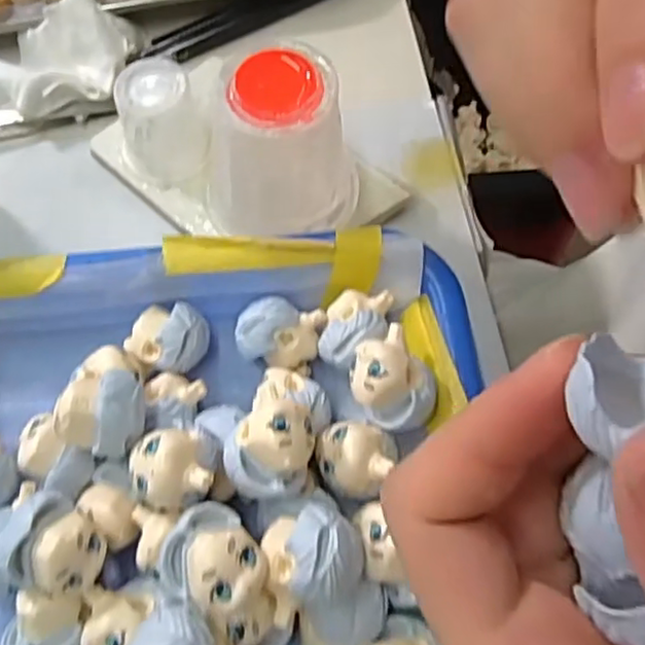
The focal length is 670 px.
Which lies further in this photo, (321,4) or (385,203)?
(321,4)

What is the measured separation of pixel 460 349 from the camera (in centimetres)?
21.8

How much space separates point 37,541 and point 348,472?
0.087 metres

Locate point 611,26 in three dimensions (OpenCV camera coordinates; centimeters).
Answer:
(3.9, -4.1, 9.1)

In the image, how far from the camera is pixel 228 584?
0.172m

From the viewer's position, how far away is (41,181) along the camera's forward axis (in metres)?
0.265

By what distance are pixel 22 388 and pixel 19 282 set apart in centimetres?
4.0

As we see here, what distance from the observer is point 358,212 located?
0.252 meters

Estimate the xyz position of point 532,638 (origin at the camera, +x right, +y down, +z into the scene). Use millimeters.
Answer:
(33, 50, 122)

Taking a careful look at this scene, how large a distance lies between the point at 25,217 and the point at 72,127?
0.047 meters

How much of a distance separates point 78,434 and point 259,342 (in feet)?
0.205

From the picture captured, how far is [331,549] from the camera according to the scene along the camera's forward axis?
0.178 m

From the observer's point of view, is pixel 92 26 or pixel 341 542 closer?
pixel 341 542

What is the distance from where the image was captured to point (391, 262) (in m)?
0.227

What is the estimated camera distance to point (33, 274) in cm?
21.6

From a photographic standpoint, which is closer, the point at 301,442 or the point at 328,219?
the point at 301,442

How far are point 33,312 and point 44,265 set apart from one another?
1.6 centimetres

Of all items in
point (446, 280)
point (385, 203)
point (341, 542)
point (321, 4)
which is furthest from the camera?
point (321, 4)

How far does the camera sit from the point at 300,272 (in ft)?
0.745

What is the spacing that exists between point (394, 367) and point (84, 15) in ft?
0.641

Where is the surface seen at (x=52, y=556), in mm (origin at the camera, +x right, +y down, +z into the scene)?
(-71, 60, 178)

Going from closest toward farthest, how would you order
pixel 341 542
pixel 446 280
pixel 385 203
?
pixel 341 542, pixel 446 280, pixel 385 203

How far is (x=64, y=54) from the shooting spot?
0.267 m
